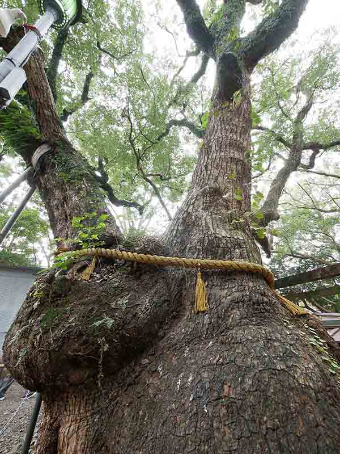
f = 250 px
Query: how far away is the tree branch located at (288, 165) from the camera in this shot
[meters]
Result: 4.95 metres.
